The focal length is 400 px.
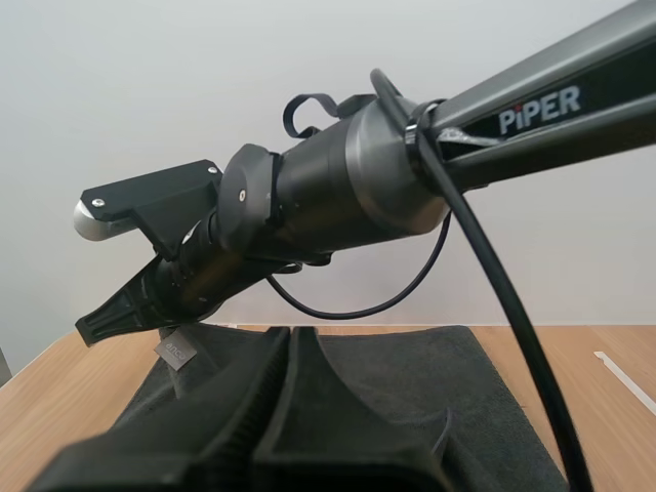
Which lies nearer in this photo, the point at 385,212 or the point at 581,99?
the point at 581,99

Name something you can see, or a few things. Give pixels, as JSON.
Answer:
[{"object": "small label", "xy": [176, 352]}]

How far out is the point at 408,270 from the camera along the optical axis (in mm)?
495

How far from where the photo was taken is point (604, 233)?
47.0cm

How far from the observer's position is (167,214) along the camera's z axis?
27.8 centimetres

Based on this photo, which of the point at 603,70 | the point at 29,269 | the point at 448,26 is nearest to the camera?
the point at 603,70

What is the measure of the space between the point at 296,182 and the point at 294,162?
1.2 cm

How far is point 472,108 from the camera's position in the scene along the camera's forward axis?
0.442 ft

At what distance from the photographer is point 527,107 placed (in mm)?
121

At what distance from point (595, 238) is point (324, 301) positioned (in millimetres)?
338

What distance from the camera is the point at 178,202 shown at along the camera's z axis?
0.943 feet

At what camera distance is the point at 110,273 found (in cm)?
50.5

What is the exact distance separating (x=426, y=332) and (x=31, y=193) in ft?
1.63

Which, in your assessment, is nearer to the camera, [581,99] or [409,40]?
[581,99]

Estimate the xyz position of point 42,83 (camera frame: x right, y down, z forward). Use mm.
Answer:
(-308, -169, 416)

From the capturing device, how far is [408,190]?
157 millimetres

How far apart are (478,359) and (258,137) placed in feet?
1.13

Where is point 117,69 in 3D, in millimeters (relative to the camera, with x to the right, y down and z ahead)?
(-225, -181, 409)
